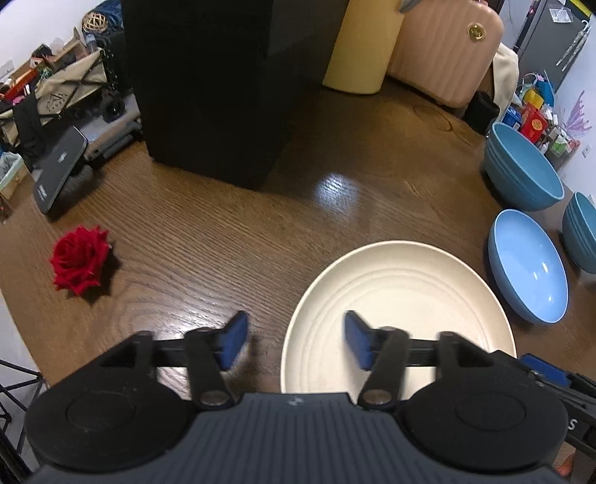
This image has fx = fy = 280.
How far away from the viewer does the spot at [443, 96] sit? Answer in millimeters.
408 mm
Please report the distance between the lens and the spot at [292, 379]. Answer in millimeters.
159 mm
Estimate how far from the lens the spot at [425, 320] is. Answer in millimeters.
201 mm
